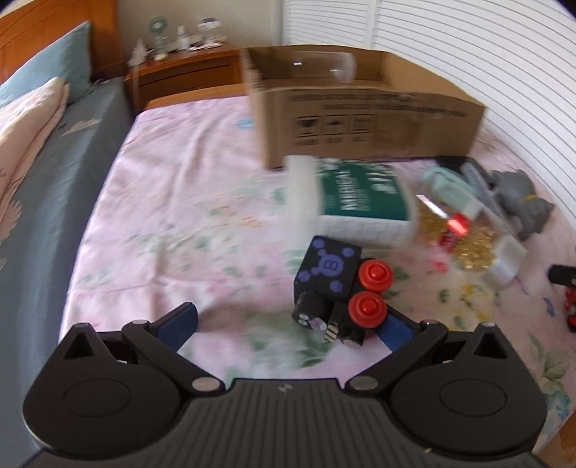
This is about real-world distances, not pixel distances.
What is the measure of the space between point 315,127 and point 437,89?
0.731 feet

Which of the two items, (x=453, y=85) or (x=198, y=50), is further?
(x=198, y=50)

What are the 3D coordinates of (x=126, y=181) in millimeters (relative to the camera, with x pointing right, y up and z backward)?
(-157, 61, -228)

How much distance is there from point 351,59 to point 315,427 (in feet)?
1.416

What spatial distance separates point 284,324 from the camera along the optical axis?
0.483ft

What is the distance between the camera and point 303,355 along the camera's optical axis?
0.136 metres

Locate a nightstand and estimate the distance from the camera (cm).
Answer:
(187, 68), 82.2 cm

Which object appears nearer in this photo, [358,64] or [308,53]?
[308,53]

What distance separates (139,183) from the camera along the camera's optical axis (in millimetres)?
225

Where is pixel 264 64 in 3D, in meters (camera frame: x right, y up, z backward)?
(-0.032, 0.273, -0.347)

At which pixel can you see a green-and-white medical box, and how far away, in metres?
(353, 202), 0.148 metres

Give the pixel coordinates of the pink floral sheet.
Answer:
(187, 216)

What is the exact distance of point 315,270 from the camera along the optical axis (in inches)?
5.15

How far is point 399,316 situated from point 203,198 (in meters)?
0.168

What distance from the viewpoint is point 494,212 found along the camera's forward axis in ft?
0.547

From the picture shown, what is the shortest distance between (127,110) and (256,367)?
1057mm

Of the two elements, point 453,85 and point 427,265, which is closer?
point 427,265

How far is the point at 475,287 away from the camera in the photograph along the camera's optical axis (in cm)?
15.7

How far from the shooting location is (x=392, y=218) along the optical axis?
0.482 ft

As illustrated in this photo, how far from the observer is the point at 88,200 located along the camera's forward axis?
0.416m

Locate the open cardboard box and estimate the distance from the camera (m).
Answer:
(360, 119), 0.203 m

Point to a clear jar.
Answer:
(320, 68)
